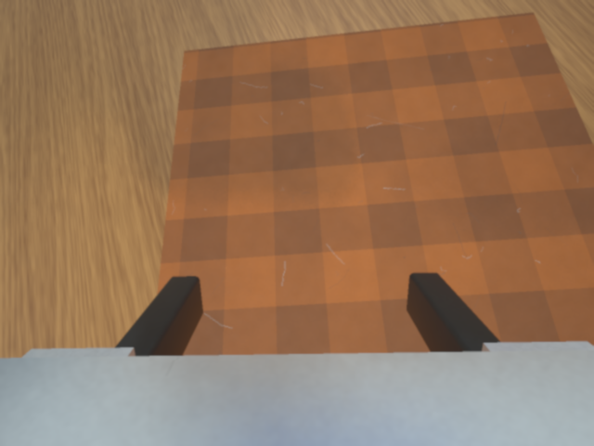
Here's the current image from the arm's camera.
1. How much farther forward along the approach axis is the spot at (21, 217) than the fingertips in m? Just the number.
0.122
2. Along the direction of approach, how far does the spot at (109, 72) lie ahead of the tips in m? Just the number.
0.198
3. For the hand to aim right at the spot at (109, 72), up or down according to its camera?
up
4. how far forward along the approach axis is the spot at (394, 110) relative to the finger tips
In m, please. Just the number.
0.149
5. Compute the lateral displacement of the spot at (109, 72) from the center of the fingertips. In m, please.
left 0.152
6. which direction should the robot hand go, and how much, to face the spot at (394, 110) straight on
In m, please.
right 0.064 and up 0.057
